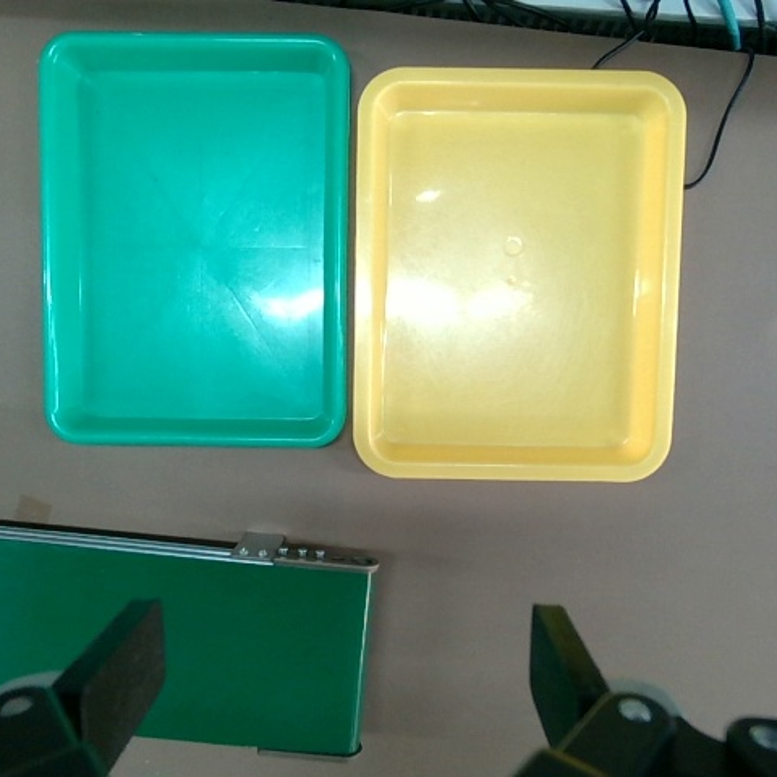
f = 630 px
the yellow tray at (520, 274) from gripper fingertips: 16.7 inches.
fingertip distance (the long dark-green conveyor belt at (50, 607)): 16.9 inches.
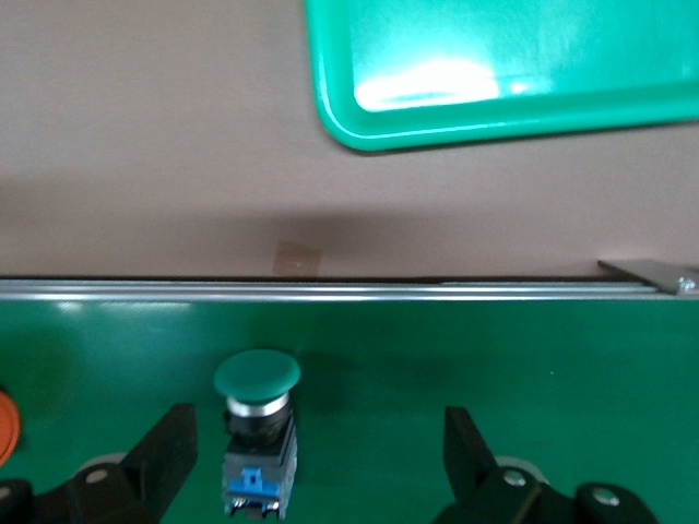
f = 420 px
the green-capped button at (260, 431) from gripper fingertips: 2.1 inches.
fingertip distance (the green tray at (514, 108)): 7.6 inches.
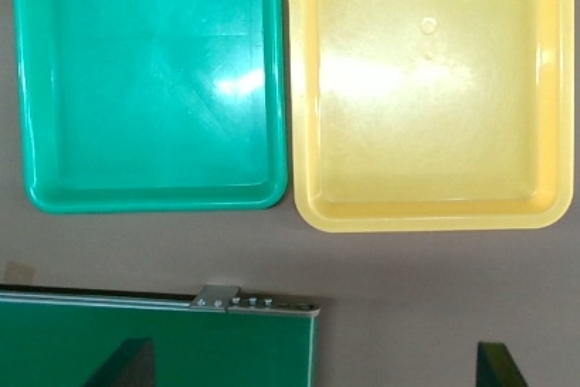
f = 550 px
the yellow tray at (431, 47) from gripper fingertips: 16.4 inches.
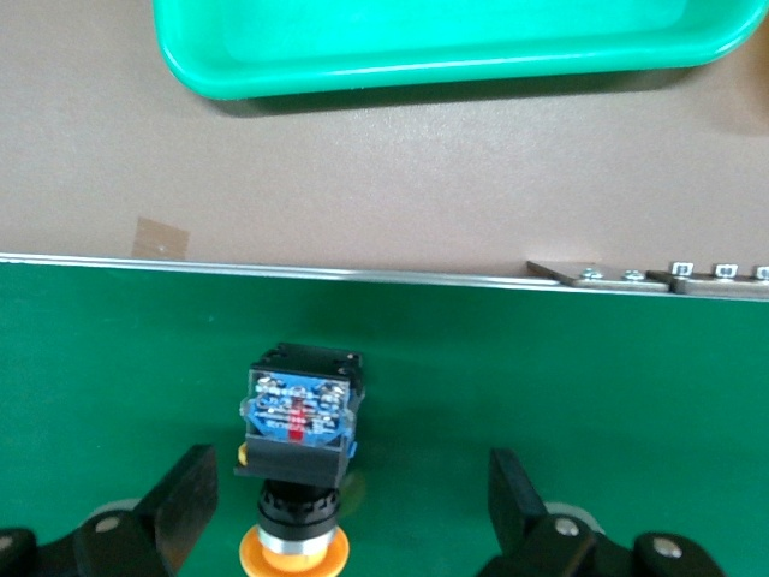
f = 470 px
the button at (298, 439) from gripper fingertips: 1.1 inches.
